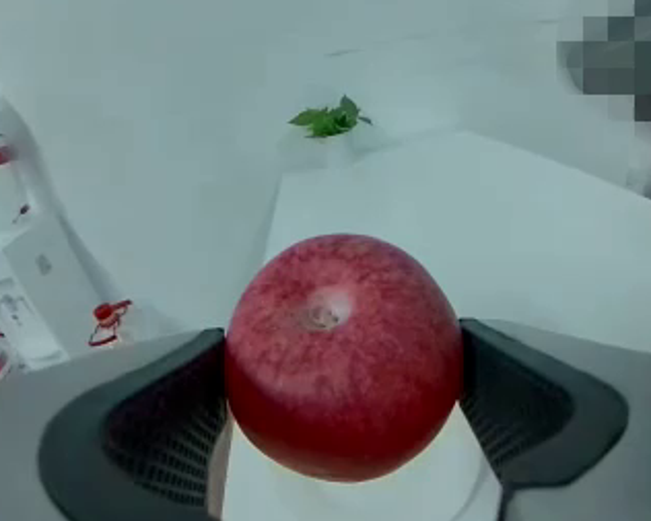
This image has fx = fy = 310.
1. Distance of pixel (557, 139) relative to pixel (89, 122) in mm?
~1637 mm
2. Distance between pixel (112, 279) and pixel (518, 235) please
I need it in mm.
~1323 mm
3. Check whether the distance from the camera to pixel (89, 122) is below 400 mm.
No
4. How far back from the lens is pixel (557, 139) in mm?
~917 mm
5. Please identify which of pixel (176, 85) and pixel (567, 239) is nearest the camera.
Pixel (567, 239)
